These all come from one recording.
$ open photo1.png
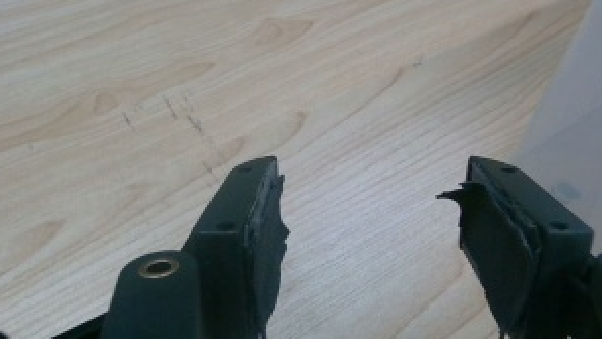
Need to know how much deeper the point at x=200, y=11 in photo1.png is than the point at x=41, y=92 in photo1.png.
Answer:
4.4 centimeters
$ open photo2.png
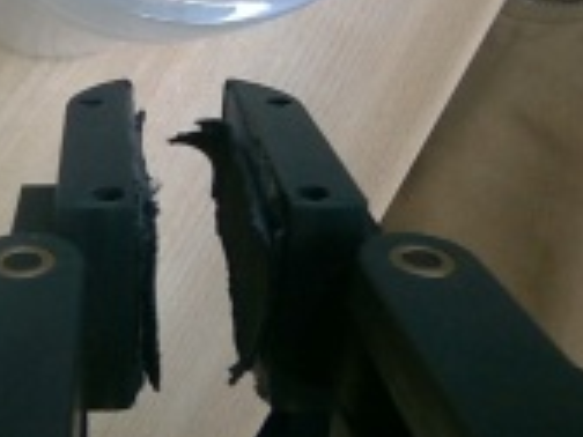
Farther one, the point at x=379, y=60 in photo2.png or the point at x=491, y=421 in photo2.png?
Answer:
the point at x=379, y=60 in photo2.png
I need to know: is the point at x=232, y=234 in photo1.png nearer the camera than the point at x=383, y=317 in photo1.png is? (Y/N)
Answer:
Y
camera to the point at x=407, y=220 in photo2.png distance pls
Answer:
26.5 centimeters
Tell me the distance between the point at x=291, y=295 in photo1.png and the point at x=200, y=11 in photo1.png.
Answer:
19.1 centimeters
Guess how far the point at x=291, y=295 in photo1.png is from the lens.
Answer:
16.2 centimeters
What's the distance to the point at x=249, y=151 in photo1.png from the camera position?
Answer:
20.7 centimeters
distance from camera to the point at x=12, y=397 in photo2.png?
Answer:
5.6 centimeters
